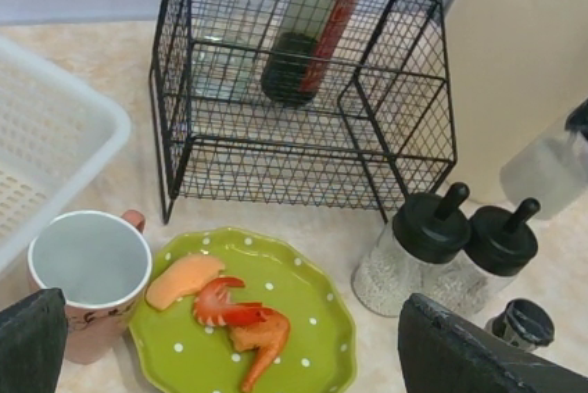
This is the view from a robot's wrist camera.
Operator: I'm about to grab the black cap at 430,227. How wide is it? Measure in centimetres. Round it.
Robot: Just about 6 cm.
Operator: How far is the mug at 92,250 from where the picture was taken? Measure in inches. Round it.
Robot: 17 in or so.
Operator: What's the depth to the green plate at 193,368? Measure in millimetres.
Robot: I'd estimate 473 mm.
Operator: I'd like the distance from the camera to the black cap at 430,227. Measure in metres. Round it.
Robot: Close to 0.49 m.
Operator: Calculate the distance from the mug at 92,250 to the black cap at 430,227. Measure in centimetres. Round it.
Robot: ~27 cm
